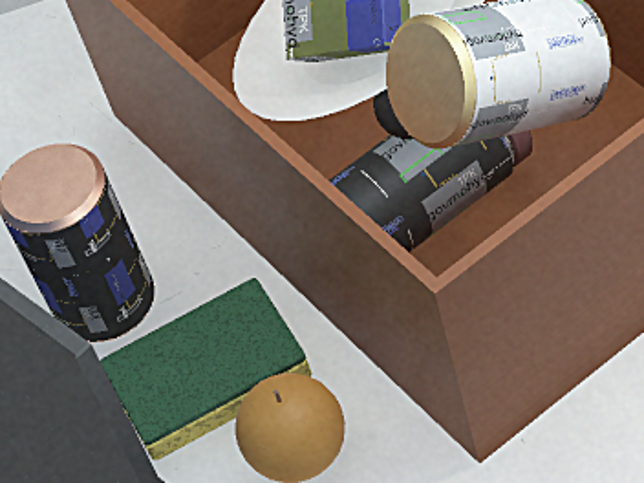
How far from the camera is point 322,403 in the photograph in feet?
3.930

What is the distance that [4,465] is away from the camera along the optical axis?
104.0 centimetres

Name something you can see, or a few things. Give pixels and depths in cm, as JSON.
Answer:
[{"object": "can", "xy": [75, 240], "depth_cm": 123.4}]

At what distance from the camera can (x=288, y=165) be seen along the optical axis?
3.792 feet

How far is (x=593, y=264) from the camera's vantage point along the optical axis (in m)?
1.162

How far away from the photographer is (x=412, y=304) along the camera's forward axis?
3.690 feet

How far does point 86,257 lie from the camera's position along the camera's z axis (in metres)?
1.248

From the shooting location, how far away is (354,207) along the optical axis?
112.3cm

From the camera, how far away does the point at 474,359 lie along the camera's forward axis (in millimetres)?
1142

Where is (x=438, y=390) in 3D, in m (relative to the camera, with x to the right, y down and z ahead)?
(0.065, 0.083, 1.188)
